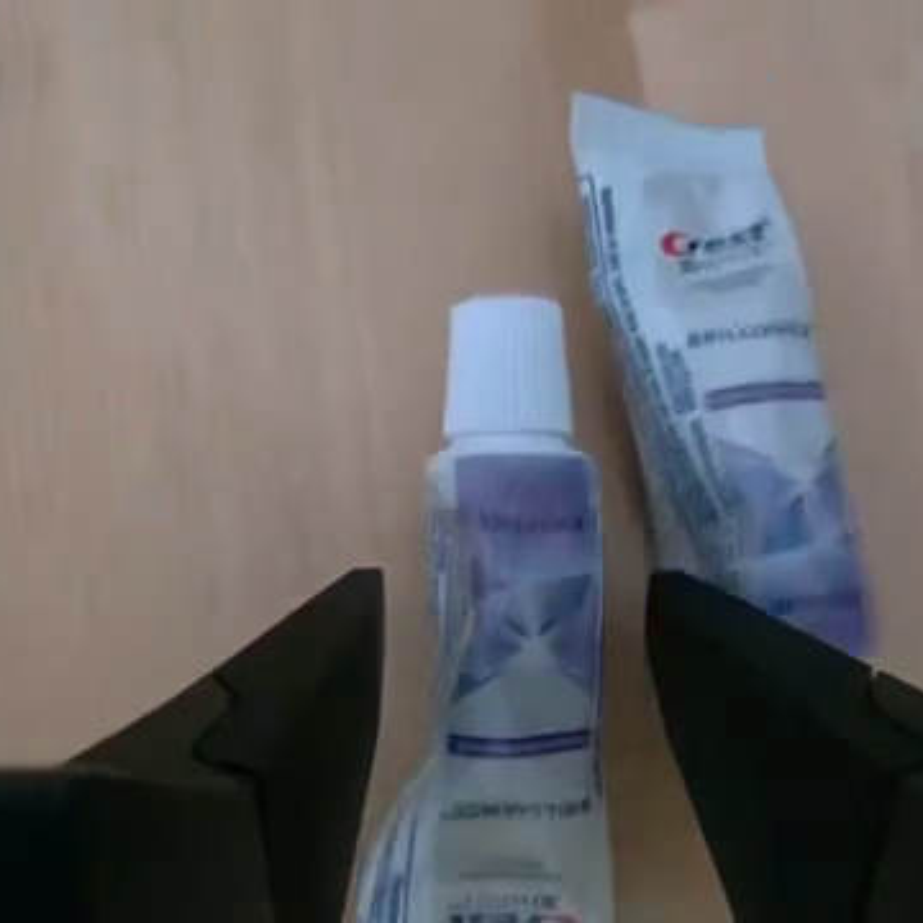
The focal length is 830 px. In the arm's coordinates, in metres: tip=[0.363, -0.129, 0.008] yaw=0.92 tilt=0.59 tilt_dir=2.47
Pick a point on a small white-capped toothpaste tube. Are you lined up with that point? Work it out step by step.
Small white-capped toothpaste tube: pixel (703, 296)
Where the gripper would land: (522, 614)
Offset right in the image ≈ 0.025 m
Offset up in the image ≈ 0.040 m
Image right, in the arm's axes = (cos(yaw), sin(yaw)) = (cos(0.92), sin(0.92)) = (0.606, 0.796)
Image up, in the arm's axes = (-sin(yaw), cos(yaw)) = (-0.796, 0.606)
Move = offset right × image right + offset up × image up = 0.025 × (0.606, 0.796) + 0.040 × (-0.796, 0.606) = (-0.017, 0.044) m
New position = tip + move = (0.363, -0.129) + (-0.017, 0.044) = (0.346, -0.085) m
Distance to move = √((-0.017)² + 0.044²) = 0.047 m
Lined up (within 0.02 m)? 0.047 ≥ 0.02, so no
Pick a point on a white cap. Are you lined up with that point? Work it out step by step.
White cap: pixel (508, 373)
Where the gripper would land: (522, 614)
Offset right in the image ≈ -0.002 m
Offset up in the image ≈ 0.027 m
Image right, in the arm's axes = (cos(yaw), sin(yaw)) = (cos(0.92), sin(0.92)) = (0.606, 0.796)
Image up, in the arm's axes = (-sin(yaw), cos(yaw)) = (-0.796, 0.606)
Move = offset right × image right + offset up × image up = -0.002 × (0.606, 0.796) + 0.027 × (-0.796, 0.606) = (-0.023, 0.015) m
New position = tip + move = (0.363, -0.129) + (-0.023, 0.015) = (0.340, -0.114) m
Distance to move = √((-0.023)² + 0.015²) = 0.027 m
Lined up (within 0.02 m)? 0.027 ≥ 0.02, so no
